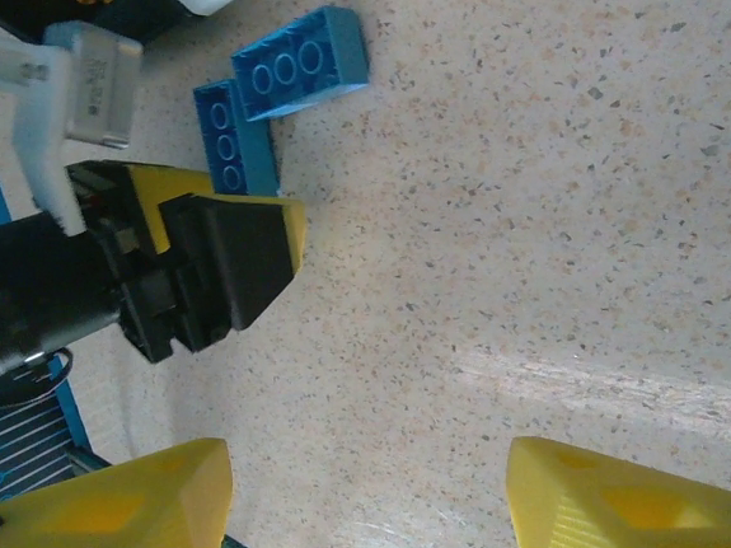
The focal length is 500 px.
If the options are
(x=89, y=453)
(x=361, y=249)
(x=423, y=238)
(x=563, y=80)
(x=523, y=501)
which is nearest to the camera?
(x=523, y=501)

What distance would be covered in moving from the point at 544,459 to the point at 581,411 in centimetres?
14.9

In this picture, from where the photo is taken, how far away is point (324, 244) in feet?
0.889

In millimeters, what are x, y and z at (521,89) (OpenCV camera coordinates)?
(58, -68, 185)

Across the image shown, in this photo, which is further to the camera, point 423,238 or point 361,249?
point 361,249

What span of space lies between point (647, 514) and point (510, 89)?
156mm

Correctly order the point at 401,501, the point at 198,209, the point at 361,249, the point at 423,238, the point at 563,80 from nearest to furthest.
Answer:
the point at 563,80 < the point at 198,209 < the point at 423,238 < the point at 361,249 < the point at 401,501

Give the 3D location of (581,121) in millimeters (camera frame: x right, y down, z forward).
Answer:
(76, -54, 176)

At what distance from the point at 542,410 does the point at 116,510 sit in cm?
19.1

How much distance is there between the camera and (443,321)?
23.9 cm

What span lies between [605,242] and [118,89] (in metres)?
0.194

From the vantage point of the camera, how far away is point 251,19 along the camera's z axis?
25.3 centimetres

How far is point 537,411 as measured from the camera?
22.3cm

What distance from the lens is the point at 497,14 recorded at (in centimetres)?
18.2

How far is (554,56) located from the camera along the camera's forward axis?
0.175 meters

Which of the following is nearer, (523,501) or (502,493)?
(523,501)

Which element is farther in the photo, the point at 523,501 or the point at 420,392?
the point at 420,392

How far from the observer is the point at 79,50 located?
0.177 m

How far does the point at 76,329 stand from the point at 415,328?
152 mm

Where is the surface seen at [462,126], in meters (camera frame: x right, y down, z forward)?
(0.039, -0.060, 0.203)

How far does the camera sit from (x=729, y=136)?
15.3 cm

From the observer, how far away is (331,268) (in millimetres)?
273

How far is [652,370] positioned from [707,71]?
104 millimetres
